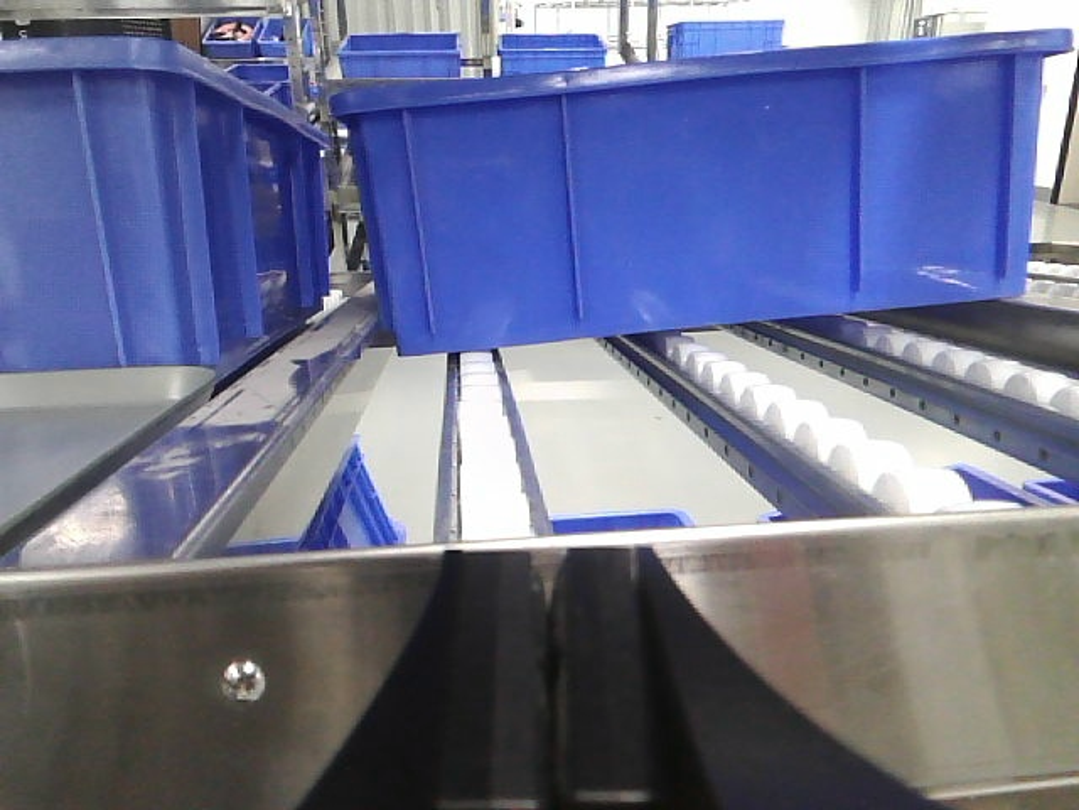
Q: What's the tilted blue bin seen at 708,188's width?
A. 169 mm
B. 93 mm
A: A.
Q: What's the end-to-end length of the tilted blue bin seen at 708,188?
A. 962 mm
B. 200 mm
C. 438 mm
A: C.
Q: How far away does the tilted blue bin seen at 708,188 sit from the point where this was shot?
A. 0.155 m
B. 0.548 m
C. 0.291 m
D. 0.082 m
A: B.
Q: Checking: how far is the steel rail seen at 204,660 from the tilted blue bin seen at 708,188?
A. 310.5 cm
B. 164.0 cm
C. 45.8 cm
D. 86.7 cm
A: C.
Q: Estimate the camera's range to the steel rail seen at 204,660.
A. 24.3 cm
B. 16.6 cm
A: B.
